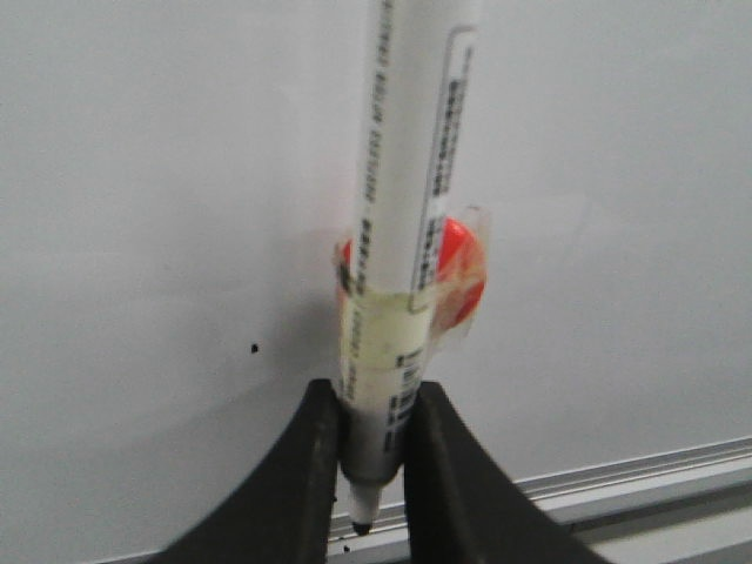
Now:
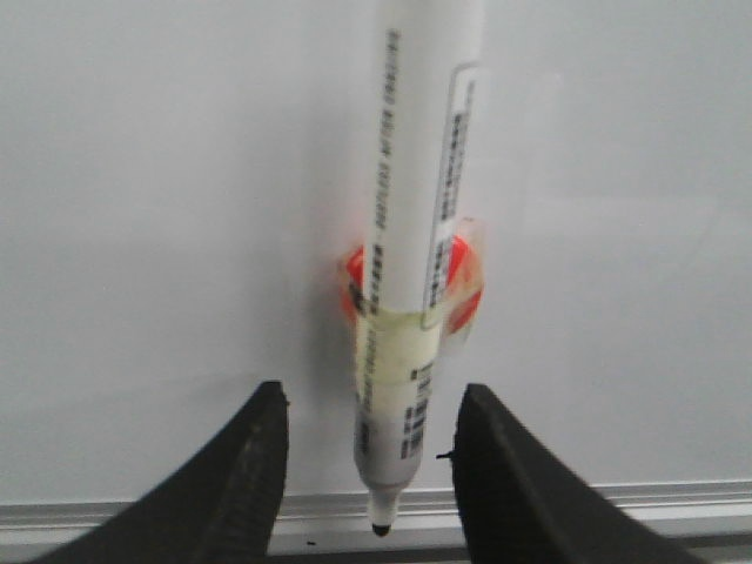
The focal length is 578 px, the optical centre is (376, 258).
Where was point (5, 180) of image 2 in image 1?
out of view
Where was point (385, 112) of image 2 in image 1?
moved
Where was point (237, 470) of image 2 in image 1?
on the gripper
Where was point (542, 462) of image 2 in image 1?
on the gripper
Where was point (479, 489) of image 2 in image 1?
on the gripper
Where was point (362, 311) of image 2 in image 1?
moved
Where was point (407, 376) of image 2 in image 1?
moved
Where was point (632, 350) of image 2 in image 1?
[453, 362]
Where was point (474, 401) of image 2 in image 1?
on the gripper
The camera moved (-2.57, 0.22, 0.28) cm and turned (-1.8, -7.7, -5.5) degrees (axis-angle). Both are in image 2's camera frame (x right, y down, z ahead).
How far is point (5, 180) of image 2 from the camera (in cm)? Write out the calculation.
In image 1: out of view, so can't triangulate
Depth by eye ≈ 10.2 cm
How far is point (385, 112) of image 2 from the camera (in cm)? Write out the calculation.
In image 1: it moved, so can't triangulate
Depth by eye ≈ 8.9 cm
